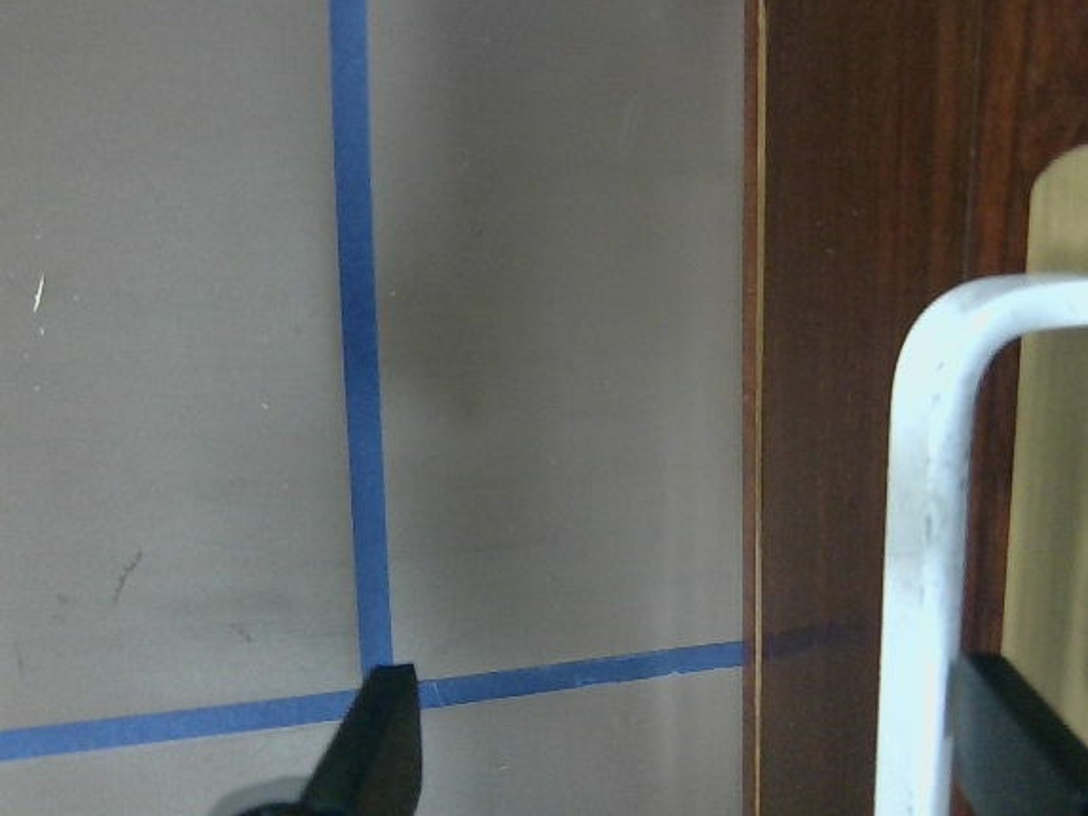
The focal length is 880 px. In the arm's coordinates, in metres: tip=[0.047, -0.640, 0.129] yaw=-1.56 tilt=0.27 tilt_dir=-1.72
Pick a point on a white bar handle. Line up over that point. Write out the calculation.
White bar handle: at (973, 321)
Spot straight below the gripper: (545, 480)
Gap right in the image: about 0.041 m
Gap up in the image: about 0.067 m
Image right, in the arm's axes = (cos(yaw), sin(yaw)) = (cos(-1.56), sin(-1.56)) = (0.011, -1.000)
Image up, in the arm's axes = (-sin(yaw), cos(yaw)) = (1.000, 0.011)
Move = gap right * image right + gap up * image up = 0.041 * (0.011, -1.000) + 0.067 * (1.000, 0.011) = (0.067, -0.040) m
Goal = tip + move = (0.047, -0.640) + (0.067, -0.040) = (0.114, -0.680) m
Distance to move = sqrt(0.067^2 + (-0.040)^2) = 0.078 m
Lined up to begin with (within 0.02 m)? 0.078 >= 0.02, so no
